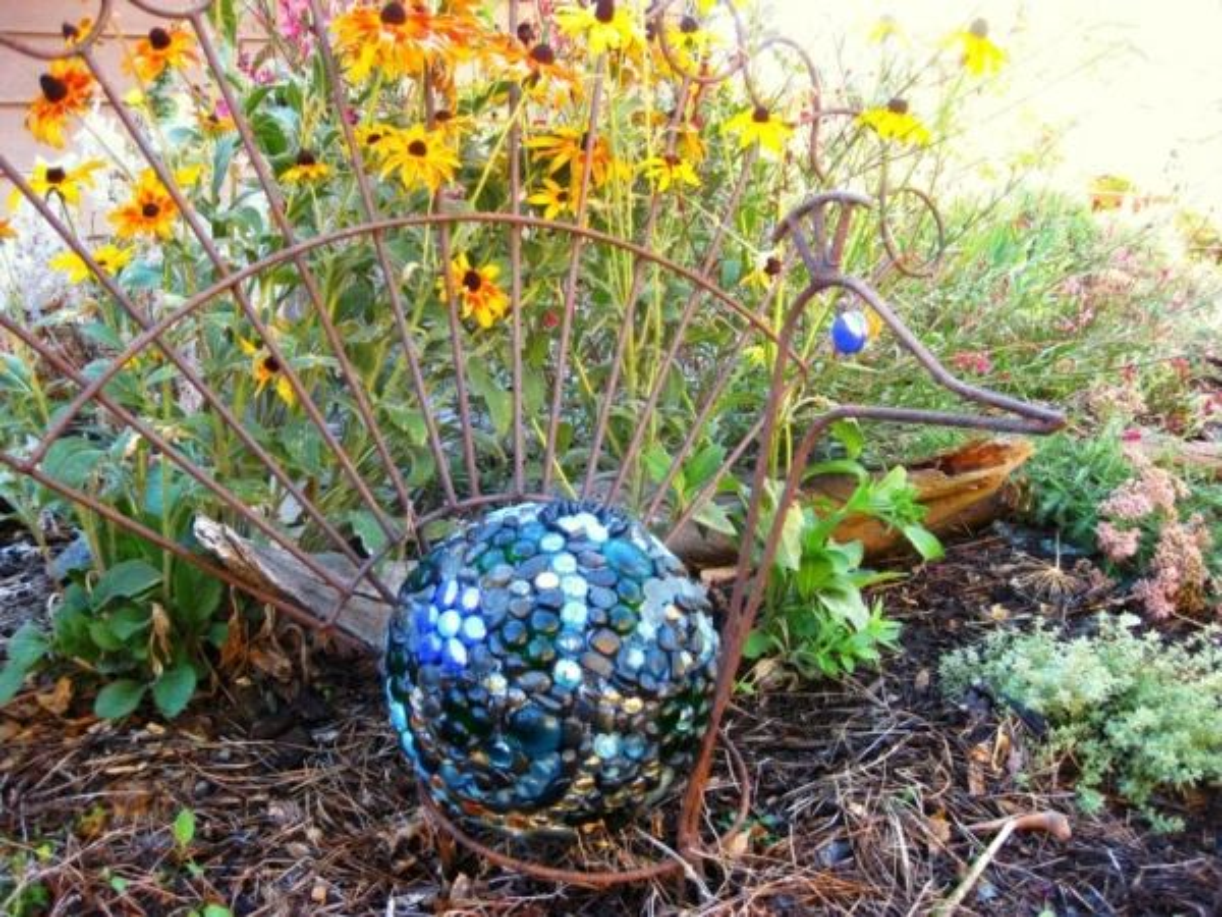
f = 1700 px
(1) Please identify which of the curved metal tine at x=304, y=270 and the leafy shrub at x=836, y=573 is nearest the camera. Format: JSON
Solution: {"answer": "curved metal tine"}
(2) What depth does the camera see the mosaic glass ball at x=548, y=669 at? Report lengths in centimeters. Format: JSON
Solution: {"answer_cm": 111}
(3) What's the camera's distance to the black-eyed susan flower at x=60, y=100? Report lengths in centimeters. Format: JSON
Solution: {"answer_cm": 124}
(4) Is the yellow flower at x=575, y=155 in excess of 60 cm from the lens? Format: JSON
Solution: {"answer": true}
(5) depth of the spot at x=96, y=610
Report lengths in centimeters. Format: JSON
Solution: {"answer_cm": 136}
